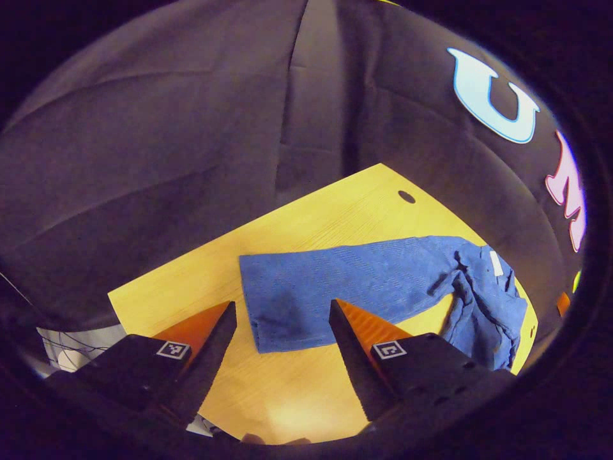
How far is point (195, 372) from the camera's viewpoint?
0.181ft

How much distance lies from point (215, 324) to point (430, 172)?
0.563 metres

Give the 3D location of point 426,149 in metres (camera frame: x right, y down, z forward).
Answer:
(0.308, -0.228, 0.413)

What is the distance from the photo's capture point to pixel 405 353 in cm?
6.7

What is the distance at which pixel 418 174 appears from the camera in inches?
18.40

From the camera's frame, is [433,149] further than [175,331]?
Yes

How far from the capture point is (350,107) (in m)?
0.450

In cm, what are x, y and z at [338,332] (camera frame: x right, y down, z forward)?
(2.4, 7.9, 12.3)

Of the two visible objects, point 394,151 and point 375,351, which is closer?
point 375,351

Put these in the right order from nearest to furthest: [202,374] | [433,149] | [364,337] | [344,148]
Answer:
[202,374] → [364,337] → [433,149] → [344,148]

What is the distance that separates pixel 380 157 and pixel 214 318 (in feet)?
1.818

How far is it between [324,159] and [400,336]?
0.582 metres

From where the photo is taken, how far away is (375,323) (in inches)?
4.26

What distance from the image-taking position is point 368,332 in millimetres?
98

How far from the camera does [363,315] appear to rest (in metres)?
0.119

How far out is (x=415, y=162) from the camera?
1.488ft

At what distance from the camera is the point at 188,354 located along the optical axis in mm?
62

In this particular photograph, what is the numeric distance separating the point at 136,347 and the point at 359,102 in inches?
24.47

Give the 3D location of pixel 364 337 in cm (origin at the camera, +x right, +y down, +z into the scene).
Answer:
(3.3, 6.4, 9.3)

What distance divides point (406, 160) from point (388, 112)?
150 mm

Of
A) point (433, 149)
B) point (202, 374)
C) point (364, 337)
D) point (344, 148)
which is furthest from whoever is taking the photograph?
point (344, 148)

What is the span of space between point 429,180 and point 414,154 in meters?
0.084
